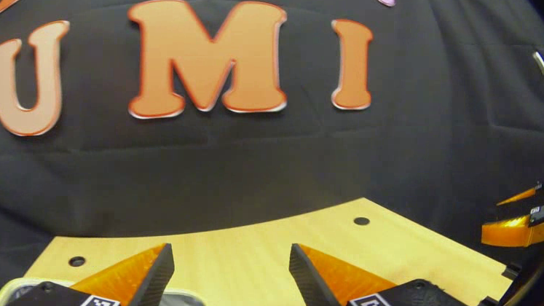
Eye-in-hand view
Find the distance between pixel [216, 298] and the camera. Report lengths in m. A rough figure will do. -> 0.37 m
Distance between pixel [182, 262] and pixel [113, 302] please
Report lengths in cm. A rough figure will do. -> 49 cm
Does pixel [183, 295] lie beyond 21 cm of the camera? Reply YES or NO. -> YES
